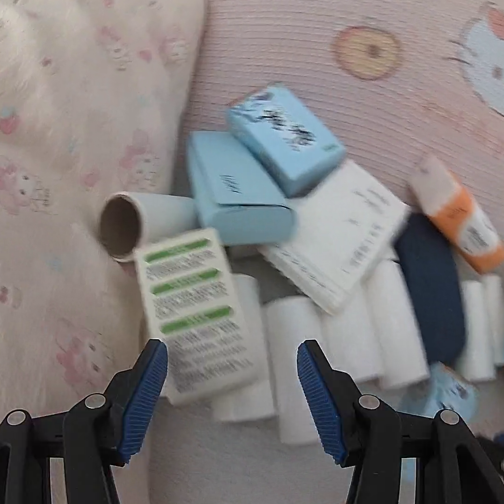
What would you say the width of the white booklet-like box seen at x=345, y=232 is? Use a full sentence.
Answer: Edge to edge, the white booklet-like box seen at x=345, y=232 spans 7.7 cm.
